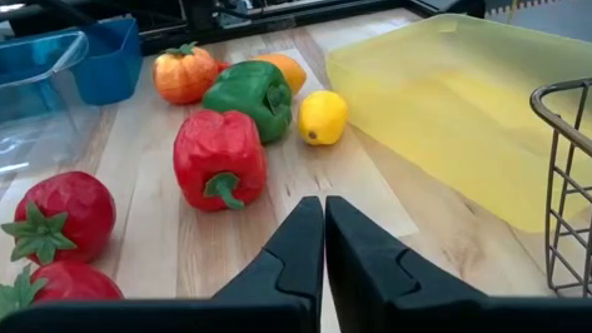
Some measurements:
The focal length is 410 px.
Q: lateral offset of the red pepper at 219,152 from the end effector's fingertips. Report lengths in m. Approximately 0.059 m to the left.
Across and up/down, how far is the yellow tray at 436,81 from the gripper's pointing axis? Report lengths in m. To center the yellow tray at 436,81 on the tool axis, the gripper moves 0.166 m to the right and 0.040 m down.
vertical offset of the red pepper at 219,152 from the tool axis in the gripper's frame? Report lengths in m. The gripper's vertical error to the red pepper at 219,152, expressed in its own frame, is 0.052 m down.
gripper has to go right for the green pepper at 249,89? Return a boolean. false
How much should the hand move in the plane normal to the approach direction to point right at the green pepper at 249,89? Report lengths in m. Move 0.044 m to the left and 0.027 m down.
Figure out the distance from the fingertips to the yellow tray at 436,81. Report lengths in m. roughly 0.415 m
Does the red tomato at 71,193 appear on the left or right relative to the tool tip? Confirmed: left.
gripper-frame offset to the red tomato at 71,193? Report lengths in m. Using the gripper's own axes, the move from the fingertips to the red tomato at 71,193 is 0.161 m to the left, 0.074 m down and 0.158 m forward.
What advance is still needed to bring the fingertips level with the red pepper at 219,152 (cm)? About 18.2 cm along the axis.
